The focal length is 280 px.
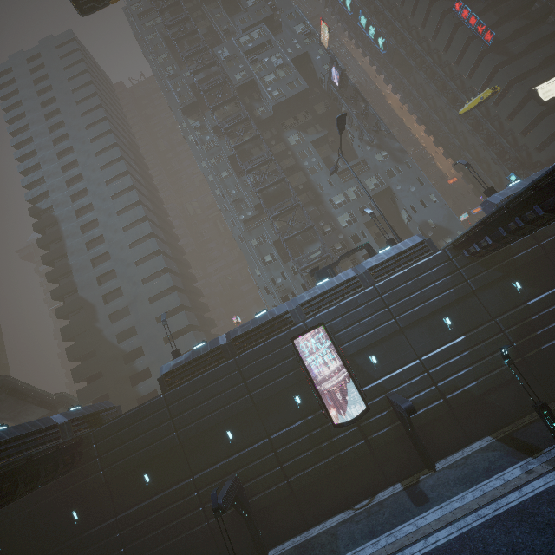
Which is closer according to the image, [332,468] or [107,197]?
[332,468]

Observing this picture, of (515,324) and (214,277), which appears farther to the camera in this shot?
(214,277)

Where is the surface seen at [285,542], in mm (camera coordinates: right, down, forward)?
(533, 17125, 17938)

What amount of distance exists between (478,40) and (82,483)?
66834 millimetres

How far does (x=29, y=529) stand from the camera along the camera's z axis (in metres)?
19.9

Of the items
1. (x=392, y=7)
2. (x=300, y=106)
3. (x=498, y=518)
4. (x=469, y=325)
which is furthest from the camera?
(x=392, y=7)

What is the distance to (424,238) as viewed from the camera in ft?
72.3

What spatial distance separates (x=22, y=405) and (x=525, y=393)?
48.4 m

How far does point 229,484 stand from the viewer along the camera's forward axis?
17531 mm

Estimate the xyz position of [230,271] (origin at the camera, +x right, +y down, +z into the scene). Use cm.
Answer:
(-1231, -147, 7225)

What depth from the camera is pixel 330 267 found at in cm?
2459

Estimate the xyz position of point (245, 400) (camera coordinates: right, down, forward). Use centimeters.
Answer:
(-230, 891, 2016)

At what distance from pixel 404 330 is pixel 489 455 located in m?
8.29

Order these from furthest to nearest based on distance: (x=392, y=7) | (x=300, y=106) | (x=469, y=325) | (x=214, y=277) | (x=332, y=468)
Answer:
(x=214, y=277) → (x=392, y=7) → (x=300, y=106) → (x=469, y=325) → (x=332, y=468)

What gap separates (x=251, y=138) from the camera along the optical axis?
1555 inches

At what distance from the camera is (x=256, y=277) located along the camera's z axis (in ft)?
132

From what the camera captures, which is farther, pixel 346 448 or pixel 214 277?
pixel 214 277

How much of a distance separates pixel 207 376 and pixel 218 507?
8.04 meters

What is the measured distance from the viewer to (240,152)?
4081 cm

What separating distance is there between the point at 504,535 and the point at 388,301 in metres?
12.8

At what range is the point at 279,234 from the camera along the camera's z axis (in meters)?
35.2

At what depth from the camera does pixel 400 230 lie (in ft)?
135

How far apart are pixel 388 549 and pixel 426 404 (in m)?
8.43
